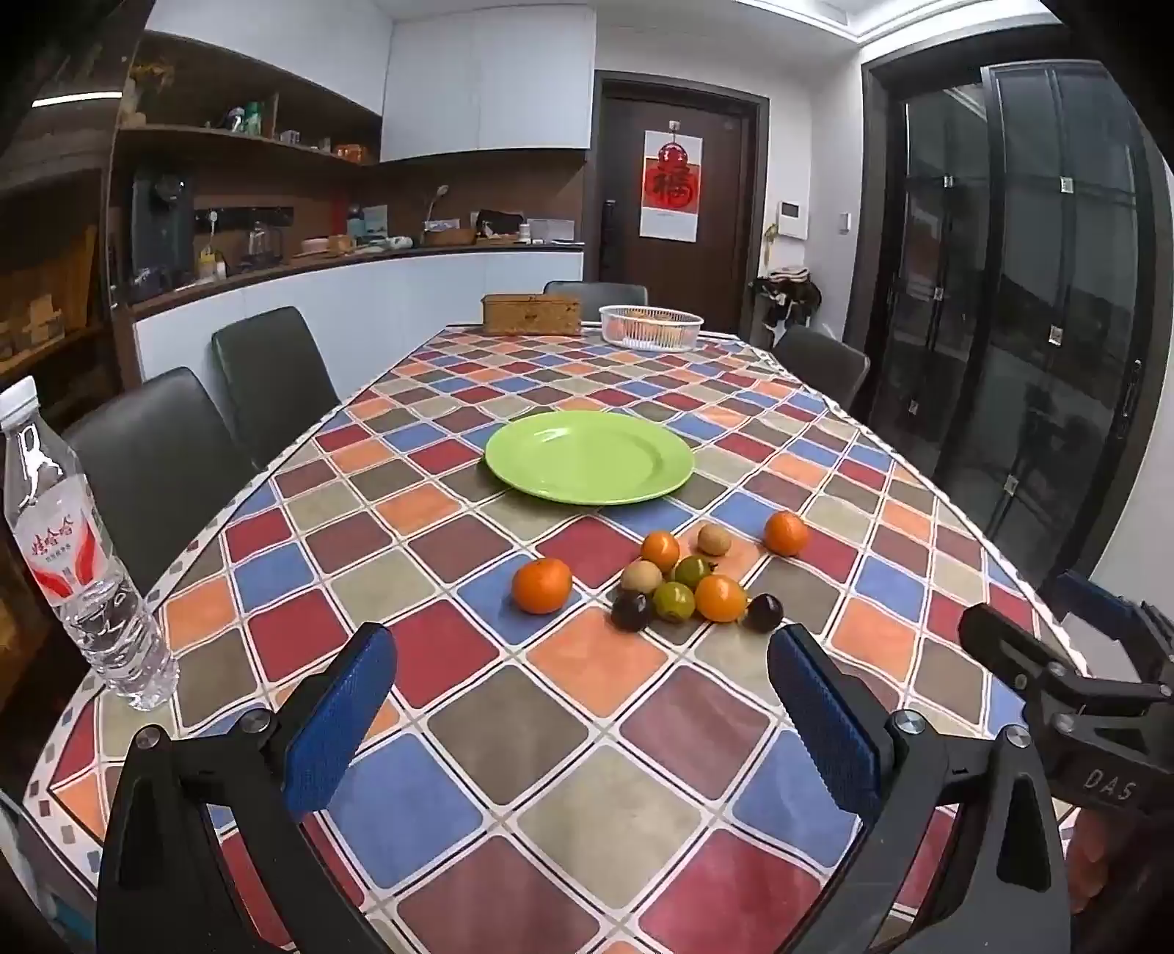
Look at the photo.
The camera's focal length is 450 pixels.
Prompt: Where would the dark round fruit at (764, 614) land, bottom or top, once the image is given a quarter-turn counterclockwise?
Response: top

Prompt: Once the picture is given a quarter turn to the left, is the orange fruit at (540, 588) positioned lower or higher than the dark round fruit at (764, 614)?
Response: lower

